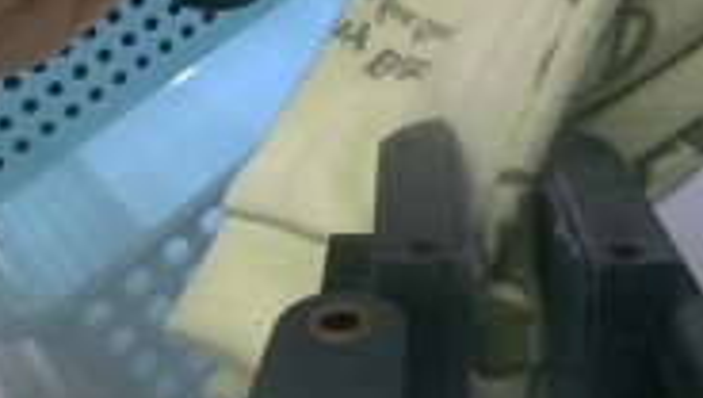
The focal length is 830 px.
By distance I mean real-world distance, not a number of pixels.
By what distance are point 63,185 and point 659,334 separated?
1.314 feet

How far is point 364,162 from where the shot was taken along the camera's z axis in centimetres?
14.4

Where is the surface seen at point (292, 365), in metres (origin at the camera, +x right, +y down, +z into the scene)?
(-0.005, 0.013, 0.067)

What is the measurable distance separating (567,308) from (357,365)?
28 mm

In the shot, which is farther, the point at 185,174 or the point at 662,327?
the point at 185,174

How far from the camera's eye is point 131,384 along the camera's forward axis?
0.935 feet

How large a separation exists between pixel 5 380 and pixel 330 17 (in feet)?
0.80

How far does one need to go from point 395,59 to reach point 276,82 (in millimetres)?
285

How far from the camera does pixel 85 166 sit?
44.0cm

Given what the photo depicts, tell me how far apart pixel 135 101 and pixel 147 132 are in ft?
0.09

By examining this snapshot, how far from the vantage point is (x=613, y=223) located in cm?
8.2

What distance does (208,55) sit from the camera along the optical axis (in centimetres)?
47.3

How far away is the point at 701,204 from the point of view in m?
0.30

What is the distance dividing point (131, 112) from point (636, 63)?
389 millimetres

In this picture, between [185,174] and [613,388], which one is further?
[185,174]

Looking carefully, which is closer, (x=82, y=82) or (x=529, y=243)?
(x=529, y=243)

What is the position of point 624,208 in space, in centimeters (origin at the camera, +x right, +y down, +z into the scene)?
(2.8, 0.1, 8.4)

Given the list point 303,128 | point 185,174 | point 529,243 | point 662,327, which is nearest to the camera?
point 662,327

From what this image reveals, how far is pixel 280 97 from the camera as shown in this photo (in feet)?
1.39

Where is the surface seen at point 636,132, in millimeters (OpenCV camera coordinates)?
(38, -9, 107)

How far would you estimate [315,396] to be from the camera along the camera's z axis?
6.4 centimetres

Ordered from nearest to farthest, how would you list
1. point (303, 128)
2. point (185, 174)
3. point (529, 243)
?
point (529, 243)
point (303, 128)
point (185, 174)

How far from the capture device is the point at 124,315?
27.1 centimetres
